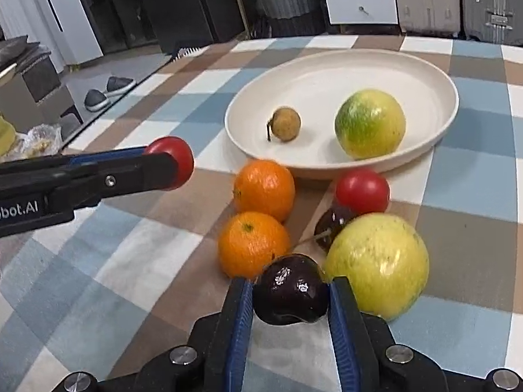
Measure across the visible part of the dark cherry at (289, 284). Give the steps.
Actual span ≈ 2.3 cm
Endpoints: (286, 256), (293, 322)
Apparent span = √((293 - 286)² + (322 - 256)²) = 66 px
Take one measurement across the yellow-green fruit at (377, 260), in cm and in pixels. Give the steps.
Actual span ≈ 4.5 cm
Endpoints: (343, 228), (417, 297)
Apparent span = √((417 - 343)² + (297 - 228)²) = 101 px
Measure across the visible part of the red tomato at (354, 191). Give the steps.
Actual span ≈ 3.2 cm
Endpoints: (335, 191), (389, 191)
Apparent span = 389 - 335 = 54 px
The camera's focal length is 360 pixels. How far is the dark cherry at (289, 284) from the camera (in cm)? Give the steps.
Depth = focal length × actual span / apparent span = 360 × 2.3 / 66 = 12.5 cm
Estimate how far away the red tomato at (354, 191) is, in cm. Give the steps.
Depth = focal length × actual span / apparent span = 360 × 3.2 / 54 = 21.3 cm
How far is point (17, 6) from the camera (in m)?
2.22
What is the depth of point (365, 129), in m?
0.22
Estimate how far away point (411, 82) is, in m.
0.31
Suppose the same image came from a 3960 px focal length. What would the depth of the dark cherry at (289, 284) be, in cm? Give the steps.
Depth = focal length × actual span / apparent span = 3960 × 2.3 / 66 = 138.0 cm
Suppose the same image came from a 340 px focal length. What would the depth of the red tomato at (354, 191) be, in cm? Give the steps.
Depth = focal length × actual span / apparent span = 340 × 3.2 / 54 = 20.1 cm
